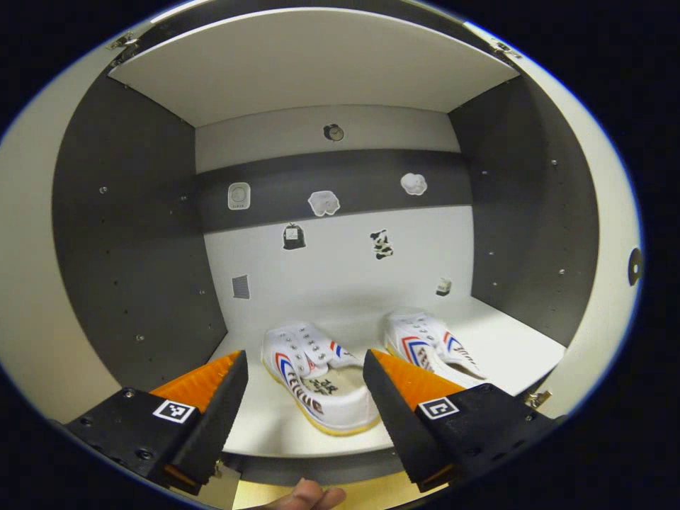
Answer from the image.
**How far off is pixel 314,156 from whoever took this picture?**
~31.0 cm.

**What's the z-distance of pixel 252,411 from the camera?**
~16.6 cm.

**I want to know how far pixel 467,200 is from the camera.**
~36.4 cm.

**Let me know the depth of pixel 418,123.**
~31.9 cm.

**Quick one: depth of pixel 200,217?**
~30.0 cm.

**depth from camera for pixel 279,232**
~32.7 cm.

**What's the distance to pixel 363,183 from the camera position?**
~33.0 cm.

